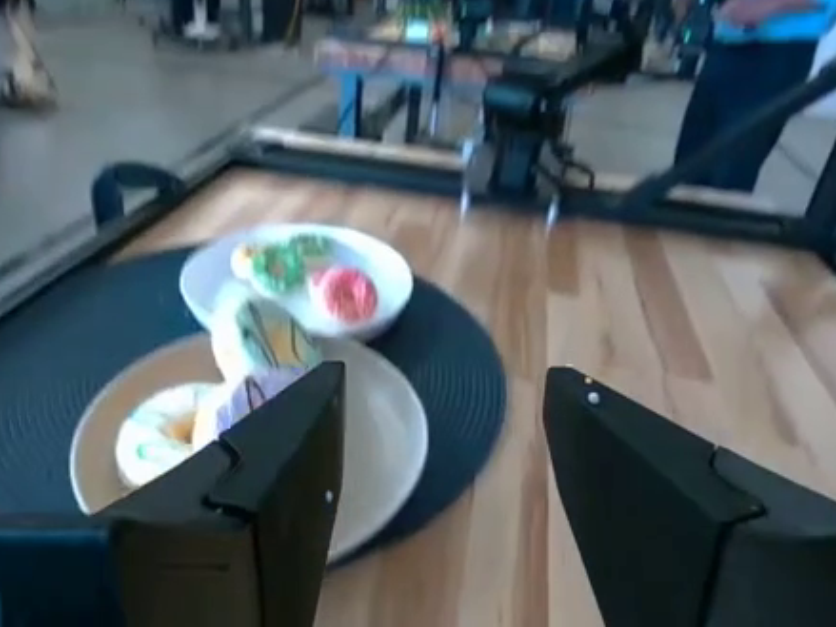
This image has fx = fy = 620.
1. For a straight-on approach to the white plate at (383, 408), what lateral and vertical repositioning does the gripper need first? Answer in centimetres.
left 2.3 centimeters / down 15.3 centimeters
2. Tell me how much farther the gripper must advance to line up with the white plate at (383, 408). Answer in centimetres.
25.3 centimeters
